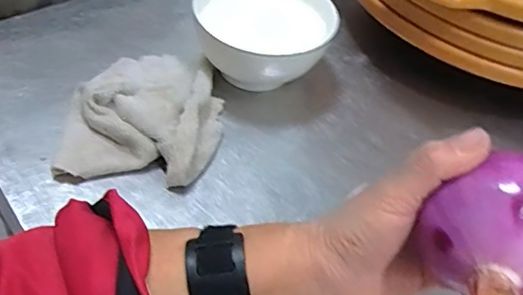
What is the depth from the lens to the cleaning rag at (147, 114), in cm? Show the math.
Edge pixels: (64, 127), (222, 127)
Actual span across the line of sight ≈ 14.3 cm
Apparent span = 222 - 64 = 158 px
Focal length ≈ 550 px
Depth = focal length * actual span / apparent span = 550 * 14.3 / 158 = 49.8 cm
